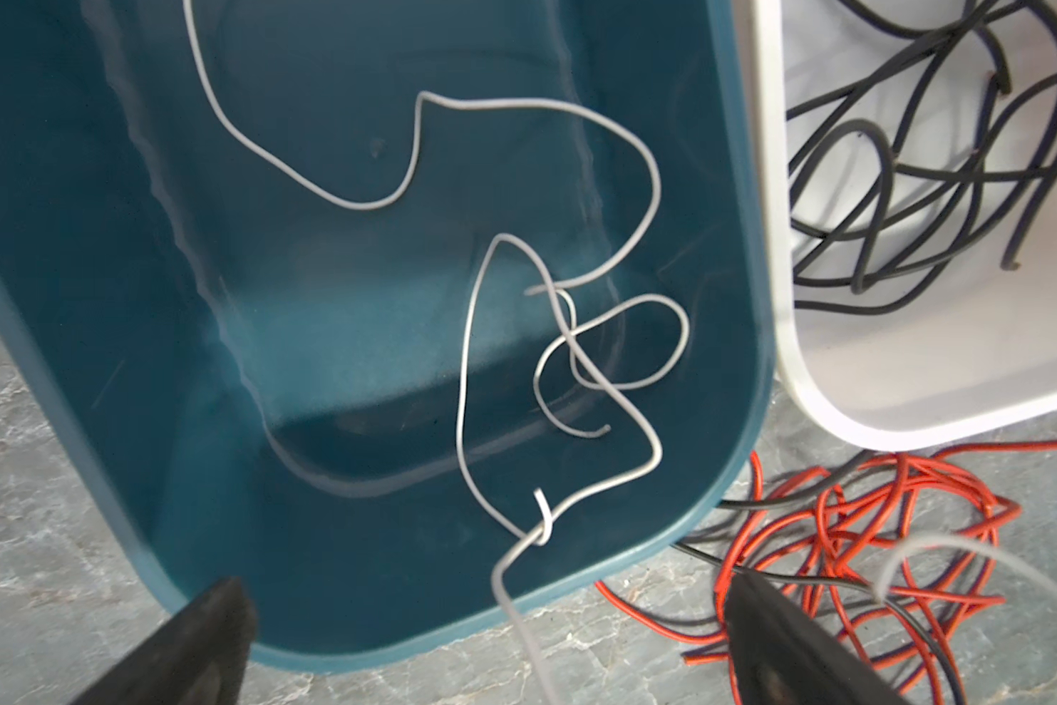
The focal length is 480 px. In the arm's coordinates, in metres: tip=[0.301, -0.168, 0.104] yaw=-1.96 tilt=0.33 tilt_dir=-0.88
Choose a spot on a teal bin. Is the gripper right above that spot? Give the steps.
Teal bin: at (230, 327)
Going straight down, the gripper lands at: (436, 433)
Gap right in the image ≈ -0.068 m
Gap up in the image ≈ 0.040 m
Image right, in the arm's axes = (cos(yaw), sin(yaw)) = (cos(-1.96), sin(-1.96)) = (-0.379, -0.925)
Image up, in the arm's axes = (-sin(yaw), cos(yaw)) = (0.925, -0.379)
Move = gap right · image right + gap up · image up = -0.068 · (-0.379, -0.925) + 0.040 · (0.925, -0.379) = (0.063, 0.048) m
Goal = tip + move = (0.301, -0.168) + (0.063, 0.048) = (0.364, -0.120) m
Distance to move = √(0.063² + 0.048²) = 0.079 m
Lined up (within 0.02 m)? 0.079 ≥ 0.02, so no
